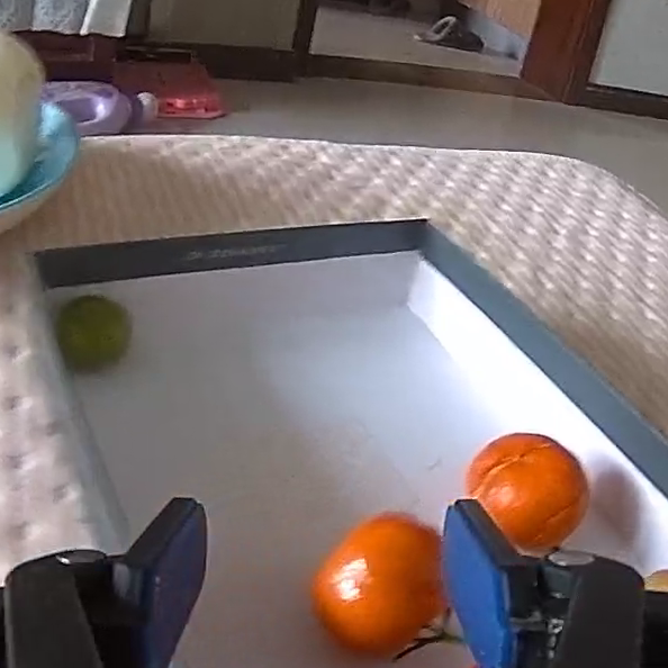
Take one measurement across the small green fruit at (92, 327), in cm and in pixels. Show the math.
True size ≈ 3.0 cm
Endpoints: (86, 293), (102, 373)
Size in the image = √((102 - 86)² + (373 - 293)²) = 82 px
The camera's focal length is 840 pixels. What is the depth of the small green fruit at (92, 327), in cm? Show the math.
Distance = focal length × true size / size in the image = 840 × 3.0 / 82 = 30.7 cm
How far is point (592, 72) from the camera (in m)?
2.603
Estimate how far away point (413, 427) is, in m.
0.310
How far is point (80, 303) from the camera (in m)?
0.299
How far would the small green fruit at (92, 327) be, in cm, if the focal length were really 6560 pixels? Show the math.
Distance = focal length × true size / size in the image = 6560 × 3.0 / 82 = 240.0 cm
